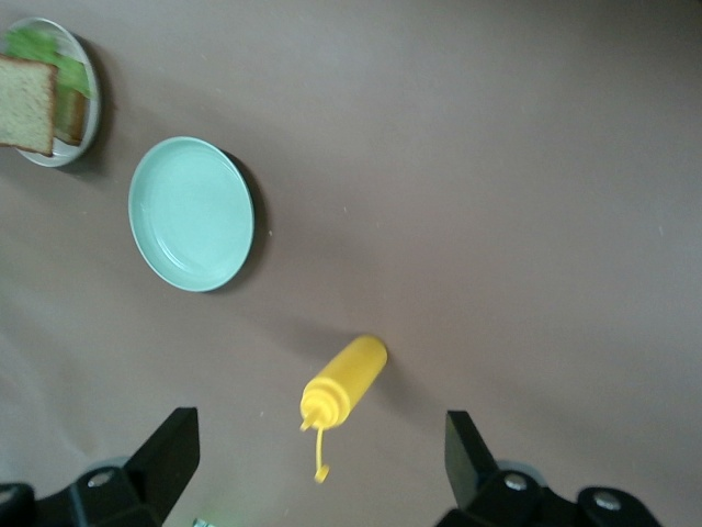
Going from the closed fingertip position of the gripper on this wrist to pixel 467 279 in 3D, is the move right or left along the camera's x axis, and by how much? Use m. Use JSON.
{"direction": "right", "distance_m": 0.135}

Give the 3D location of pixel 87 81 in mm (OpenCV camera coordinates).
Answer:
(-367, -253, 579)

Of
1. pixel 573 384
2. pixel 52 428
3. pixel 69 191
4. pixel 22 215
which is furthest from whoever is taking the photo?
pixel 52 428

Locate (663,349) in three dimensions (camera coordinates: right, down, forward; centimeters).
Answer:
(30.0, 8.2, 40.8)

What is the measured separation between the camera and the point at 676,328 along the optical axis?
0.40 m

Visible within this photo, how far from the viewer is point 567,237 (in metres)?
0.42

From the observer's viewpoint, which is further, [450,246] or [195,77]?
[195,77]

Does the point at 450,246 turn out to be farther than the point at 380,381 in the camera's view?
No

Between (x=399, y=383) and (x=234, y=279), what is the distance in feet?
0.84

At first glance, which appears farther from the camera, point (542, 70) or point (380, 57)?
point (380, 57)

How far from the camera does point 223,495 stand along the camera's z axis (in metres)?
0.65

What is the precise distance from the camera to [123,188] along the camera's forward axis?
61.3cm

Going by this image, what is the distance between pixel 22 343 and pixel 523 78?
895 millimetres

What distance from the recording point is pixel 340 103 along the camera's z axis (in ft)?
1.57

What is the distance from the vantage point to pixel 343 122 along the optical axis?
480 millimetres

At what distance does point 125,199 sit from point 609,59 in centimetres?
61.8

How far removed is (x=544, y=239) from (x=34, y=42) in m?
0.72

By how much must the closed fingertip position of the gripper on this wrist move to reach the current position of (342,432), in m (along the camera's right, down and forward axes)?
(-0.003, 0.158, 0.389)

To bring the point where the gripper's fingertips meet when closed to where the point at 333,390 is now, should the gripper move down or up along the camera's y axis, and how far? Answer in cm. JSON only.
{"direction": "down", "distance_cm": 5.3}

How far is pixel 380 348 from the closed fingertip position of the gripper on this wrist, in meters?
0.33

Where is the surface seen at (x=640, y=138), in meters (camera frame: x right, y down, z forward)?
(0.263, -0.116, 0.386)

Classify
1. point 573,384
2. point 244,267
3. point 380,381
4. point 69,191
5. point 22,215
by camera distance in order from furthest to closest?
point 22,215 → point 69,191 → point 244,267 → point 380,381 → point 573,384

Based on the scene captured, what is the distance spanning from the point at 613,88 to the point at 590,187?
0.09m

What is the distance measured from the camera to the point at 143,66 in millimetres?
563

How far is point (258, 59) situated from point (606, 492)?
0.53 meters

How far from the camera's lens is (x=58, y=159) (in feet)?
2.03

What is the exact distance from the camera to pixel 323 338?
0.54 meters
